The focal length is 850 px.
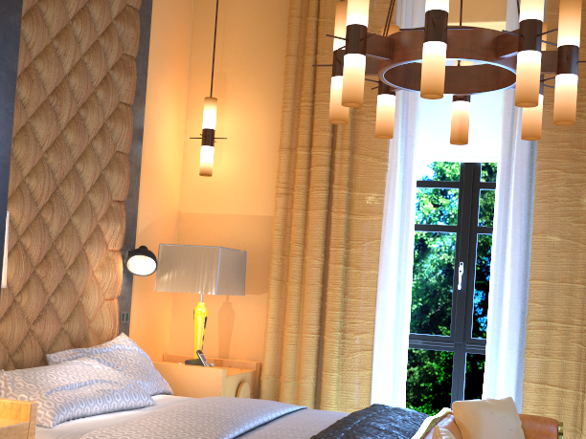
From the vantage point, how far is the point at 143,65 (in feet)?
17.6

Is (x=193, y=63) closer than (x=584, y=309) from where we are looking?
No

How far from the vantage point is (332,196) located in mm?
5586

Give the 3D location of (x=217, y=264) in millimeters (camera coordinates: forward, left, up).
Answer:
(5187, 459, -277)

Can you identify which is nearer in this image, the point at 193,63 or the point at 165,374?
the point at 165,374

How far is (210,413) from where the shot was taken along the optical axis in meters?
3.82

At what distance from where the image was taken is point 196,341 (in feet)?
17.7

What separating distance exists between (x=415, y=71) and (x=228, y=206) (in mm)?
2335

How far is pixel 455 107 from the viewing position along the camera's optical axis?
4088mm

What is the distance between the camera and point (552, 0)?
5.29 meters

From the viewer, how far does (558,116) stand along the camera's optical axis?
3.48m

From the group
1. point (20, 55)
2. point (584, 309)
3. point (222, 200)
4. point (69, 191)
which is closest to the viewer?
point (20, 55)

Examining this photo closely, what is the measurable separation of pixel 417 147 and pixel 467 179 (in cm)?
45

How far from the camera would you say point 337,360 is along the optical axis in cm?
541

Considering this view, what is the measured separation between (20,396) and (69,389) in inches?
9.8

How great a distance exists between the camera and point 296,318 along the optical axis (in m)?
5.51

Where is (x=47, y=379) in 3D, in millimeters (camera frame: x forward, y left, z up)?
(3959, 1152, -750)

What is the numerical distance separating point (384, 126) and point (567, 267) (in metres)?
1.79

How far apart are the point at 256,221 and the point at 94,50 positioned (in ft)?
5.54

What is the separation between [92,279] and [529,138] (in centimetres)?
251

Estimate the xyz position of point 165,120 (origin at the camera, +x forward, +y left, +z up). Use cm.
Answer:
(581, 87, 67)

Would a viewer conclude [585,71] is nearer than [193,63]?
Yes

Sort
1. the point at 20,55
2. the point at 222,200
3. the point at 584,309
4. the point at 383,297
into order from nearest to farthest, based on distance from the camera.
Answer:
the point at 20,55 < the point at 584,309 < the point at 383,297 < the point at 222,200
